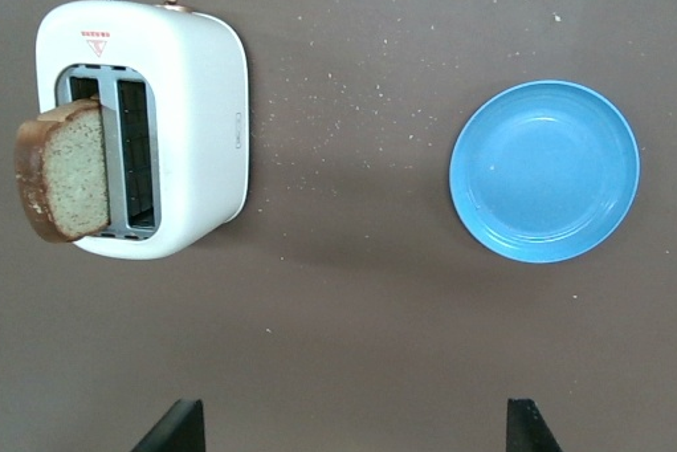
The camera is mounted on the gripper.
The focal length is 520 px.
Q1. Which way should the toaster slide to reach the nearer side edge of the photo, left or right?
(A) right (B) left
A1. B

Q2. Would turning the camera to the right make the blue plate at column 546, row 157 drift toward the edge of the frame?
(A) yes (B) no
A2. B

